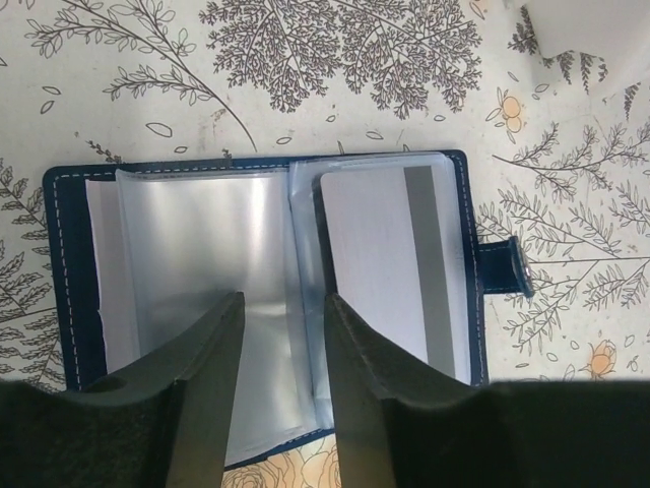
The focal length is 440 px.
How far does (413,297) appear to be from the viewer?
162 mm

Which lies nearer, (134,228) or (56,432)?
(56,432)

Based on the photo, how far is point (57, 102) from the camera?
0.422ft

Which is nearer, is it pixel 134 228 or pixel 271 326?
pixel 134 228

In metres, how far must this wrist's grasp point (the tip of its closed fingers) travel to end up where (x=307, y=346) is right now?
0.021

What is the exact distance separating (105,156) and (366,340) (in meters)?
0.100

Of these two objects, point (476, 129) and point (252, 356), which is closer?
point (252, 356)

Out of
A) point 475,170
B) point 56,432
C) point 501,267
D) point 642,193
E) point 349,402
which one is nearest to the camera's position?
point 56,432

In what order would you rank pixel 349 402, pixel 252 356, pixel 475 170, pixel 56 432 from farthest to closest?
pixel 475 170 > pixel 252 356 > pixel 349 402 > pixel 56 432

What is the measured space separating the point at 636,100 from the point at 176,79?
0.234m

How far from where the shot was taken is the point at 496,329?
0.200 metres

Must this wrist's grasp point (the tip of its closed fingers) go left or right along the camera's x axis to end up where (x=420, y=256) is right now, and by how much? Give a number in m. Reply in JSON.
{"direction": "right", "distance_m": 0.049}

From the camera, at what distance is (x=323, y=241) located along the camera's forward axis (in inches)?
5.97

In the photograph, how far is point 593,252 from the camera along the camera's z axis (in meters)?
0.226

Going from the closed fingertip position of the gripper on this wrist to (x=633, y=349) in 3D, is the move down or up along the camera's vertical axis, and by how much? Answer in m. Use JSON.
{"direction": "down", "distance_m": 0.034}

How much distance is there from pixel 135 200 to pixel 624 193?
23.7 cm

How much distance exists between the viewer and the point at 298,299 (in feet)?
0.514

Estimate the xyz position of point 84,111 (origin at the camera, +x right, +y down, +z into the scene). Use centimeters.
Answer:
(-7.6, -4.2, 13.2)

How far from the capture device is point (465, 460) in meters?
0.043

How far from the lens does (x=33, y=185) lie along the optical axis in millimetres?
126

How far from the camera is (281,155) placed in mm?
159

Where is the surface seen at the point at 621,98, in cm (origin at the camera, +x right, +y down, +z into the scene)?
(15.1, -7.5, 23.5)

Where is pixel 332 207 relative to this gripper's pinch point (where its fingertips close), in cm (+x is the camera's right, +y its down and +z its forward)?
(1.6, -3.3, 0.1)

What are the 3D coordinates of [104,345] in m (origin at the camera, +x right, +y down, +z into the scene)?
(-0.070, 0.032, 0.133)

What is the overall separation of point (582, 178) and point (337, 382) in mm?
177

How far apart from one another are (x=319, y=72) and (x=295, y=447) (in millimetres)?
140

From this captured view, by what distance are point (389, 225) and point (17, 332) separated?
125 millimetres
